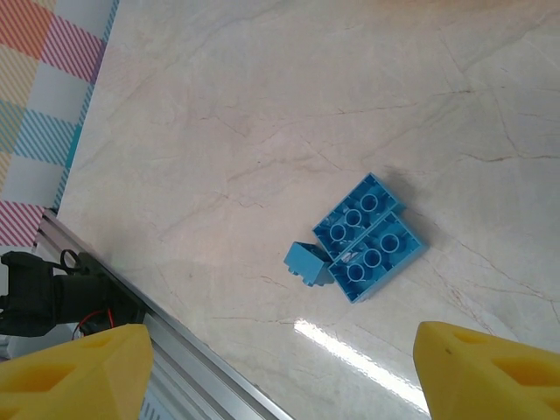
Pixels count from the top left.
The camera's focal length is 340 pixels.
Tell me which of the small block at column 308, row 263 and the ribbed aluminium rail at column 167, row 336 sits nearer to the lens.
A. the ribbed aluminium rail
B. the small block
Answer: B. the small block
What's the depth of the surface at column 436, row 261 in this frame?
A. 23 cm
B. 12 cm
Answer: A. 23 cm
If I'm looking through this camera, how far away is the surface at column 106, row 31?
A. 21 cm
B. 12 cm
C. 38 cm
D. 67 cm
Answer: D. 67 cm
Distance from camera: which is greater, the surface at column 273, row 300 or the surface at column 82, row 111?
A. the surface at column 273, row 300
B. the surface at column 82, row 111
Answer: B. the surface at column 82, row 111
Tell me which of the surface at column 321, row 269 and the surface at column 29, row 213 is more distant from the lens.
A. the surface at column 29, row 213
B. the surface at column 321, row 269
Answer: A. the surface at column 29, row 213
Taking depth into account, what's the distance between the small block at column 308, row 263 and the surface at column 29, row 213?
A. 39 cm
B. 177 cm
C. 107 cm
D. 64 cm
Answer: D. 64 cm
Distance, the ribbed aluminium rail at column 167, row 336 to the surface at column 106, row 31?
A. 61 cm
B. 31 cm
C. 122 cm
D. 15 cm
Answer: A. 61 cm
